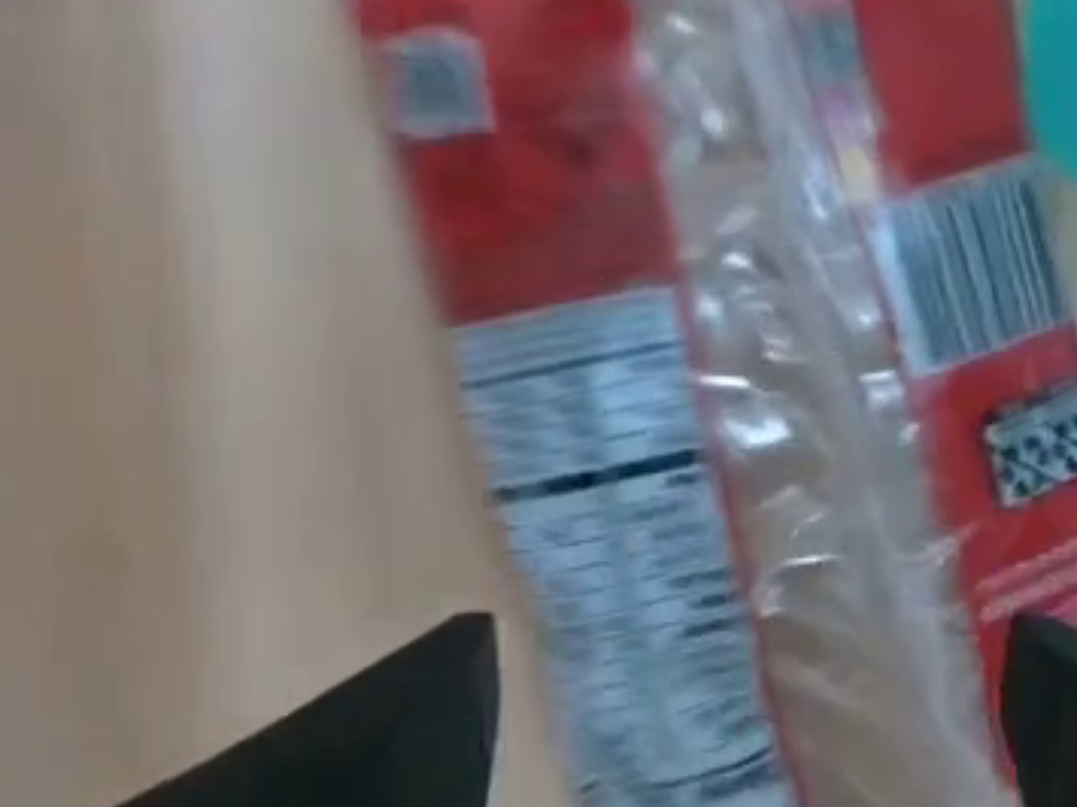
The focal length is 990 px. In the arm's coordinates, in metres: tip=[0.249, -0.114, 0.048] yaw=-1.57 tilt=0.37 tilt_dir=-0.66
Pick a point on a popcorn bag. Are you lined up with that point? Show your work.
Popcorn bag: pixel (641, 438)
Where the gripper would land: (689, 609)
Error right in the picture ~ -0.007 m
Error up in the picture ~ 0.024 m
Picture right, in the arm's axes = (cos(yaw), sin(yaw)) = (cos(-1.57), sin(-1.57)) = (0.001, -1.000)
Picture up, in the arm's axes = (-sin(yaw), cos(yaw)) = (1.000, 0.001)
Move = error right * picture right + error up * picture up = -0.007 * (0.001, -1.000) + 0.024 * (1.000, 0.001) = (0.024, 0.007) m
Goal = tip + move = (0.249, -0.114) + (0.024, 0.007) = (0.273, -0.107) m
Length of the move = sqrt(0.024**2 + 0.007**2) = 0.025 m
Lined up (within 0.02 m)? 0.025 >= 0.02, so no
